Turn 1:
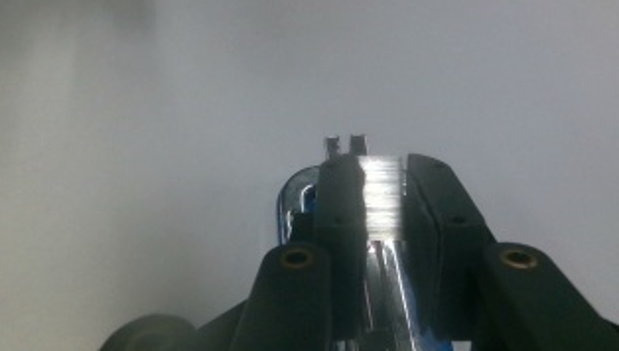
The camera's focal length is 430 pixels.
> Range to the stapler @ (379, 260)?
about 9.1 centimeters
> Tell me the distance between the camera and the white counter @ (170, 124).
about 21.3 centimeters
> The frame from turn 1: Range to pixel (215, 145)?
about 20.4 centimeters
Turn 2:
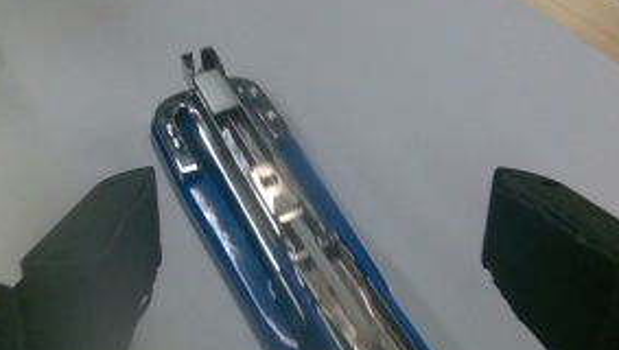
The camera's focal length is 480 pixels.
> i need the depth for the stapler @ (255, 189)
about 17.4 centimeters
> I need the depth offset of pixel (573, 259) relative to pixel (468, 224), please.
about -13.0 centimeters
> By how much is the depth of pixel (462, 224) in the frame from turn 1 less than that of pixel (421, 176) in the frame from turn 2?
14.7 centimeters
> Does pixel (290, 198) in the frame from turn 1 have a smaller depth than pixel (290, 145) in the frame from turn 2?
yep
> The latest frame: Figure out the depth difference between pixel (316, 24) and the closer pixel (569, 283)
about 20.8 centimeters
